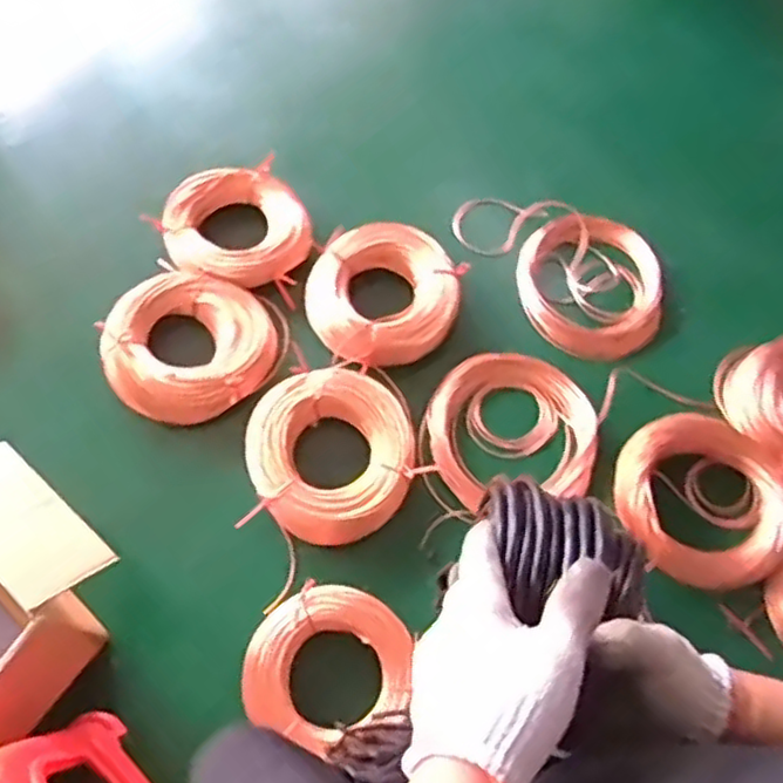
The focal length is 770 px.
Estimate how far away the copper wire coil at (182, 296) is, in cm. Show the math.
Endpoints: (99, 348), (279, 348)
Real span ≈ 41.3 cm
Apparent span = 279 - 99 = 180 px
Depth = focal length * real span / apparent span = 770 * 41.3 / 180 = 176.7 cm
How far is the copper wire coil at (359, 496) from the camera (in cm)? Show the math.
Endpoints: (331, 366), (331, 547)
Real span ≈ 39.6 cm
Apparent span = 547 - 366 = 181 px
Depth = focal length * real span / apparent span = 770 * 39.6 / 181 = 168.5 cm
